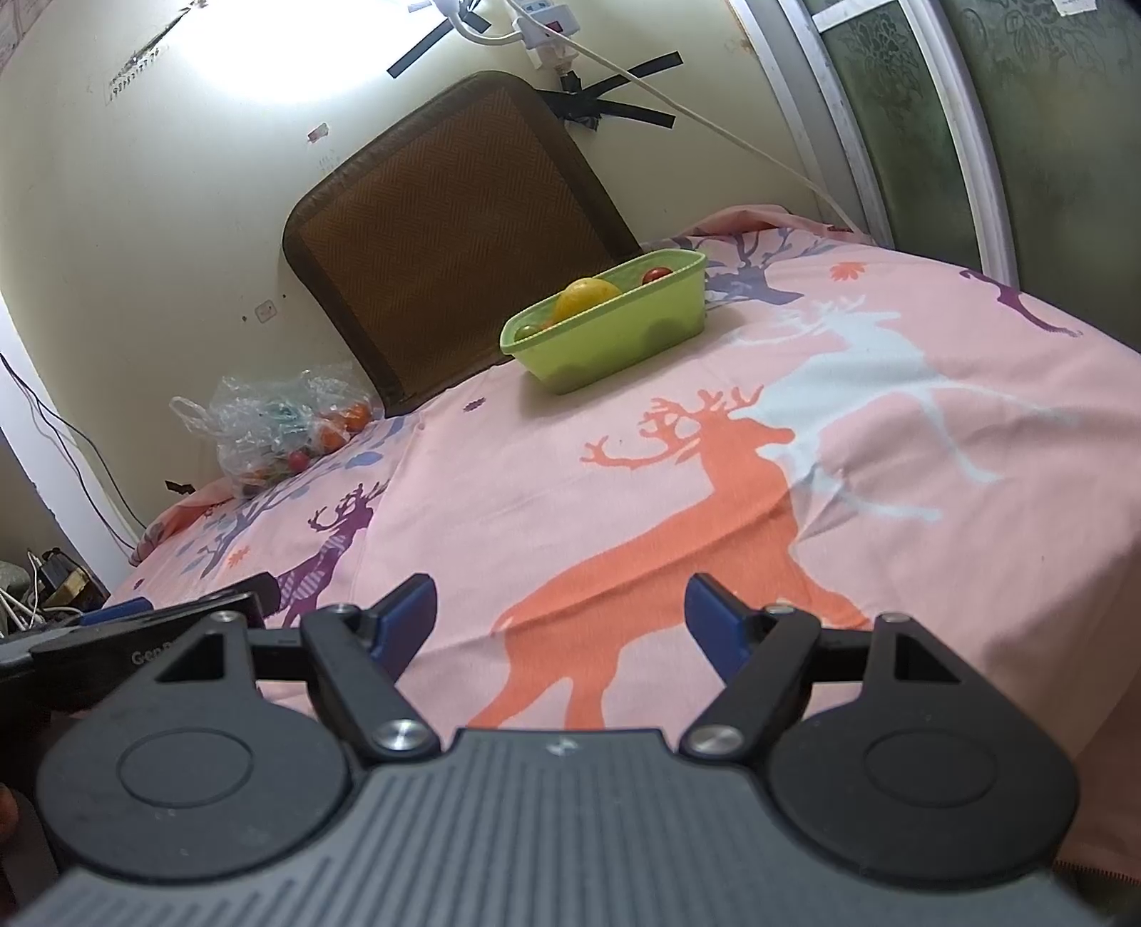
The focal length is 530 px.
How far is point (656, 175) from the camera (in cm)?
60.3
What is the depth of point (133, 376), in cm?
70.2
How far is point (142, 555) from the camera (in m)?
0.73
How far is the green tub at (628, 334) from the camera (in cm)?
40.4
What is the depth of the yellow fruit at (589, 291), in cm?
42.6
